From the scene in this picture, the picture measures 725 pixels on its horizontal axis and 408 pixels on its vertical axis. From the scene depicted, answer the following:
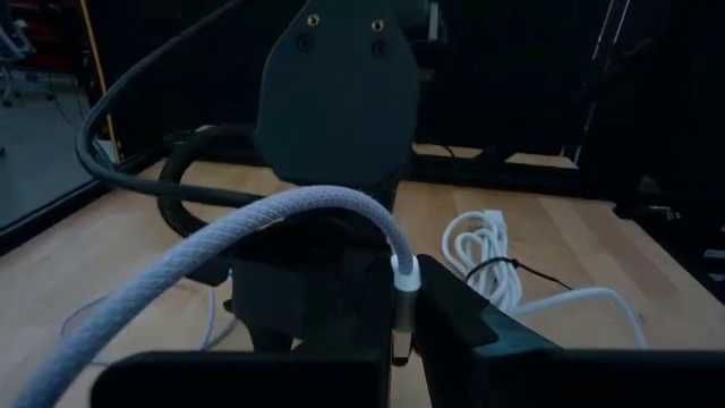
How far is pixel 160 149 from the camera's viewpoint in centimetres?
59.4

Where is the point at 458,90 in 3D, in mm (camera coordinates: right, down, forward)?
(276, -347, 1083)

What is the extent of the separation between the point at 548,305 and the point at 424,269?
0.992ft

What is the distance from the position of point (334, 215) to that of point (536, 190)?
0.49 m

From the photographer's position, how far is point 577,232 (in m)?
0.47

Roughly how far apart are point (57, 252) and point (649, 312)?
593mm

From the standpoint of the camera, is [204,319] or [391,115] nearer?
[391,115]

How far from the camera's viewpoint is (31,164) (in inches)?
93.38

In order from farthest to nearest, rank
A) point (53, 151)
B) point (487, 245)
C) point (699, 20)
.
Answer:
point (53, 151)
point (699, 20)
point (487, 245)

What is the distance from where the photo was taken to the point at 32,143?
2.68 metres

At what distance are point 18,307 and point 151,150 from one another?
33.2 centimetres

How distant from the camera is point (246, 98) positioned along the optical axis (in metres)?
1.14

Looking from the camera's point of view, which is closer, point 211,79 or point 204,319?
point 204,319

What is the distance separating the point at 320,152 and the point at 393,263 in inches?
2.13

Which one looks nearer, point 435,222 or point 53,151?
point 435,222

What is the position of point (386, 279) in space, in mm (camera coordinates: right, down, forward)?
(5, 17, 86)

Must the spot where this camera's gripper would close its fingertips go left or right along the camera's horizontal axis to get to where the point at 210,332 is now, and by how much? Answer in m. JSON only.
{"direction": "left", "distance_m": 0.136}

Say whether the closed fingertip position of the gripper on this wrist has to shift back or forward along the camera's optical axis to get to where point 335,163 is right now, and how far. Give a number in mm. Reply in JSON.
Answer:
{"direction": "forward", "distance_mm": 22}

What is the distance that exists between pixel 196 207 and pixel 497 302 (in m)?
0.37

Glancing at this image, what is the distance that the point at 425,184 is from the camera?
1.881 ft

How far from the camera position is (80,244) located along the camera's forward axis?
386 mm

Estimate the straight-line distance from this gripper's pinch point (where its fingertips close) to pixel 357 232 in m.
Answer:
0.06

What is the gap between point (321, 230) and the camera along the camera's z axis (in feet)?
0.54

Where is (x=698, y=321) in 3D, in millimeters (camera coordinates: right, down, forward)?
(314, 107, 342)

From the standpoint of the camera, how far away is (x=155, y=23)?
3.578 ft

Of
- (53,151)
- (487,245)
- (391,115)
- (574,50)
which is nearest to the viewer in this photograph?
(391,115)

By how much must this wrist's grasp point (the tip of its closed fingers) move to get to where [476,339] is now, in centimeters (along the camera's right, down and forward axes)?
(0.8, 0.3, -5.0)
